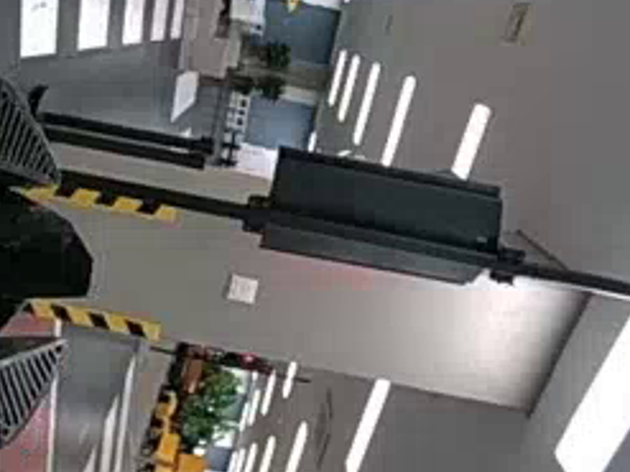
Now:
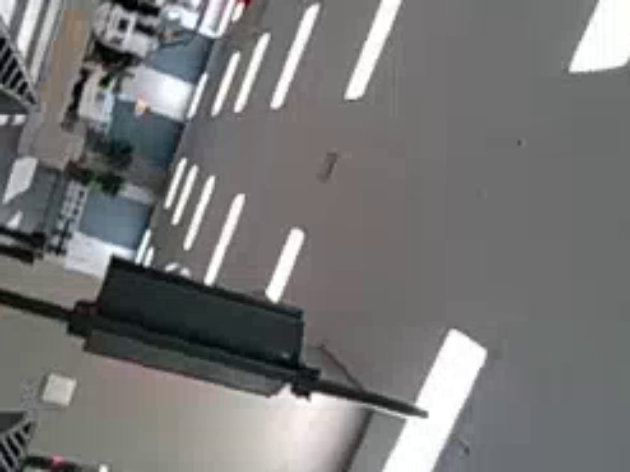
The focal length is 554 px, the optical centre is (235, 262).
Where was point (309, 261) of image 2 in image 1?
[500, 136]
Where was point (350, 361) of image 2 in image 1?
[551, 243]
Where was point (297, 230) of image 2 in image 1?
[479, 106]
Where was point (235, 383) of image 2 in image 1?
[424, 272]
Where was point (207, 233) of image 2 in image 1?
[377, 124]
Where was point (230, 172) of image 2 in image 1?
[397, 54]
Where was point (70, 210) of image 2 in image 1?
[234, 121]
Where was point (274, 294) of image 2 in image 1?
[461, 174]
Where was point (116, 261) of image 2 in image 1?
[285, 151]
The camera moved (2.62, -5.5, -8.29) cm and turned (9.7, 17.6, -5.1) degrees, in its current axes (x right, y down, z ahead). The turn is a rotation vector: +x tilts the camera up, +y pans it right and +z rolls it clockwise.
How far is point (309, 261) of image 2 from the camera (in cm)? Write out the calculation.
In image 1: (500, 136)
Lens distortion: small
Corrected for the turn = (500, 136) rotated by (-9.7, -17.6, 5.1) degrees = (314, 253)
Shift in y = 253 − 261 = -8 px, too small to triangulate
Depth by eye ≈ 408.8 cm
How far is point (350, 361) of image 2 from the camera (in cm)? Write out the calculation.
In image 1: (551, 243)
Lens distortion: small
Corrected for the turn = (551, 243) rotated by (-9.7, -17.6, 5.1) degrees = (352, 353)
Shift in y = 353 − 361 = -8 px, too small to triangulate
Depth by eye ≈ 314.8 cm
